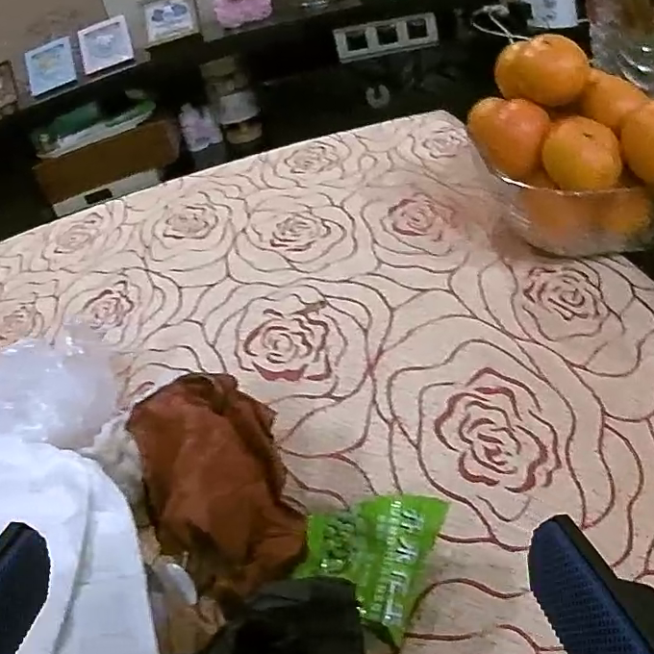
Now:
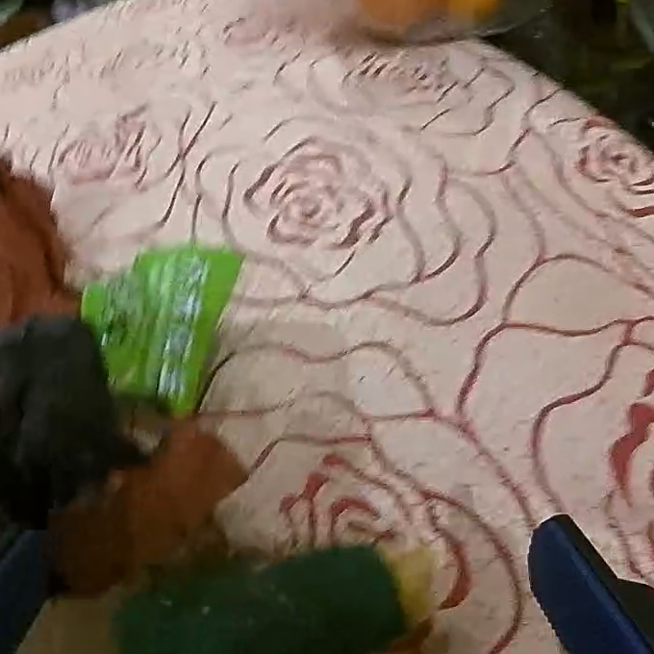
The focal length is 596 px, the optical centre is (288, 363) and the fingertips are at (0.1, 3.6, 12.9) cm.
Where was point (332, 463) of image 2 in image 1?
out of view
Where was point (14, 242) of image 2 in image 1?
[247, 471]
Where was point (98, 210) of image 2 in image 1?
[297, 416]
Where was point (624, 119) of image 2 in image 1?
out of view
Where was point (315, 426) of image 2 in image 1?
[500, 653]
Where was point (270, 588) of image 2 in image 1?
out of view
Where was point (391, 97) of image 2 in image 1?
[555, 325]
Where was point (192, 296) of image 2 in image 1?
[411, 545]
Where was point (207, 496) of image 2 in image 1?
out of view
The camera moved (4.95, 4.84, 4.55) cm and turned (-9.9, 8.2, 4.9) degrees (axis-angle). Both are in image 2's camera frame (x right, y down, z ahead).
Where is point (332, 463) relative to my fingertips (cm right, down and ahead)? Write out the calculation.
Match in image 1: out of view, so can't triangulate
Depth by eye ≈ 16.6 cm
Right of the camera = (x - centre x) · depth / focal length = (332 - 288) · 16.6 / 596 = 1.2 cm
Down from the camera = (y - centre y) · depth / focal length = (463 - 363) · 16.6 / 596 = 2.8 cm
From the fingertips = (right, down, depth) - fingertips = (1.2, 2.8, 16.6) - (0.1, 3.6, 12.9) = (1.1, -0.8, 3.7) cm
If I closed now, would that point be between the fingertips? no
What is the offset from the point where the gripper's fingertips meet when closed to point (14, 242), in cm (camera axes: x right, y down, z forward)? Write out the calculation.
Match in image 1: (247, 471)
Lens distortion: too large to triangulate
Depth by eye ≈ 19.2 cm
Right of the camera ≈ -9.7 cm
Down from the camera ≈ -4.3 cm
From the fingertips = (right, down, depth) - fingertips = (-9.7, -4.3, 19.2) - (0.1, 3.6, 12.9) = (-9.8, -7.9, 6.3) cm
If I closed now, would that point be between the fingertips? no
